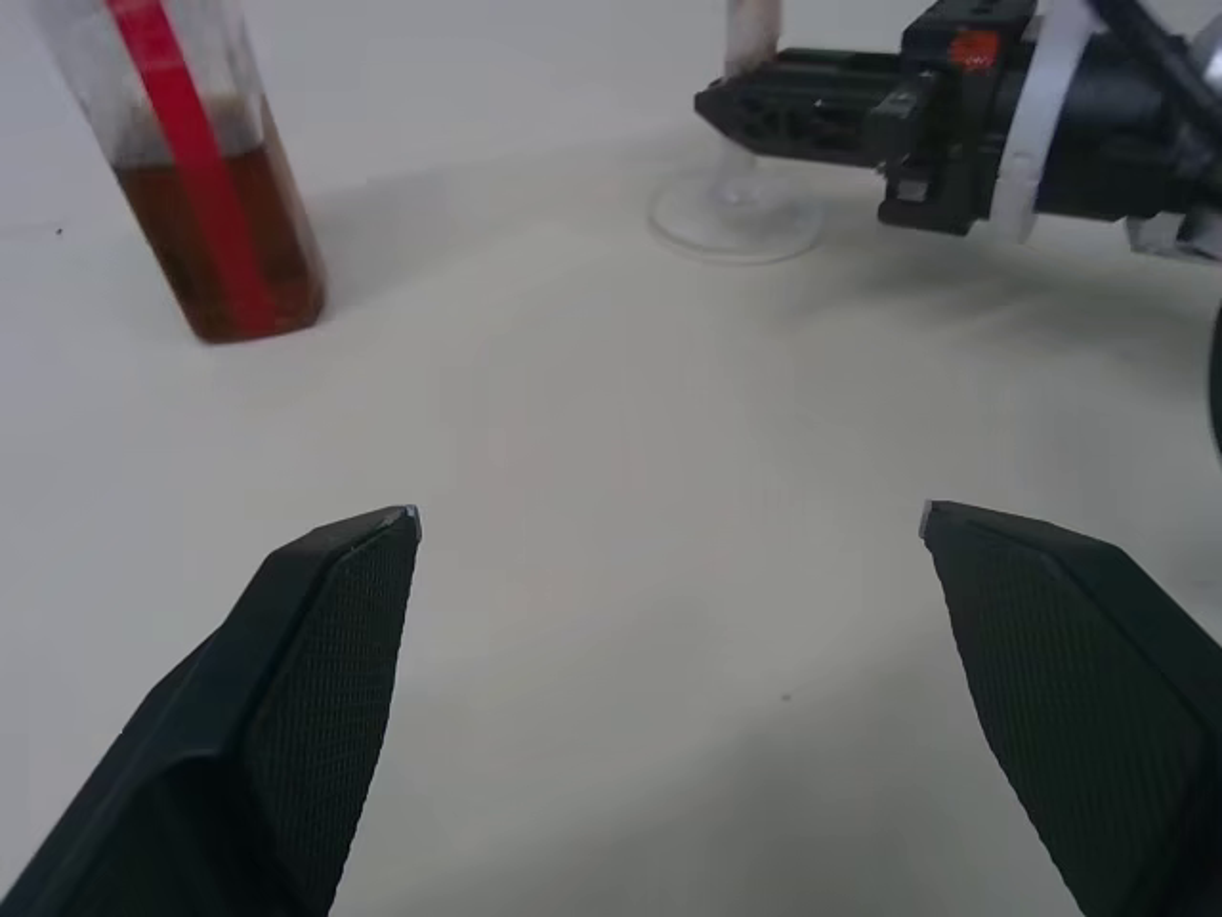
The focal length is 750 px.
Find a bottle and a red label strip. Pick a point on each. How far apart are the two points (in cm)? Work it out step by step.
Bottle: at (159, 71), depth ≈ 18.7 cm
Red label strip: at (218, 228), depth ≈ 21.8 cm
Gap in the image plane ≈ 3.0 cm
Depth gap = 21.8 - 18.7 = 3.1 cm
Straight-line distance = sqrt(gap in the image plane^2 + depth gap^2) = sqrt(3.0^2 + 3.1^2) = 4.3 cm
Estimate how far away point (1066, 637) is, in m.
0.07
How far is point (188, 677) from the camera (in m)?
0.06
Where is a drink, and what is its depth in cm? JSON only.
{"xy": [149, 180], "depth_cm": 20.5}
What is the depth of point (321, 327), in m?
0.25
